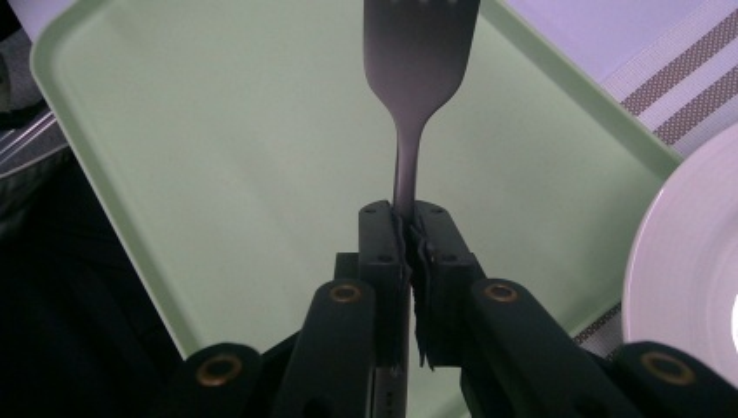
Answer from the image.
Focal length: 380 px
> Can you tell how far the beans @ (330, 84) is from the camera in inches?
The camera can't see the beans from here.
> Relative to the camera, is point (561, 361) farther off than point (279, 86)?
No.
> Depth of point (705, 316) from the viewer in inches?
Approximately 6.6 in.
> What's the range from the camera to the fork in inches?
Approximately 3.6 in.
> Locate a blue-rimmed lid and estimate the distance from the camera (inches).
I don't see any blue-rimmed lid in this image.
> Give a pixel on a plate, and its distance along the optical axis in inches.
(695, 262), 6.4 in
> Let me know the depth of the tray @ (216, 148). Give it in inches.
Approximately 9.6 in.
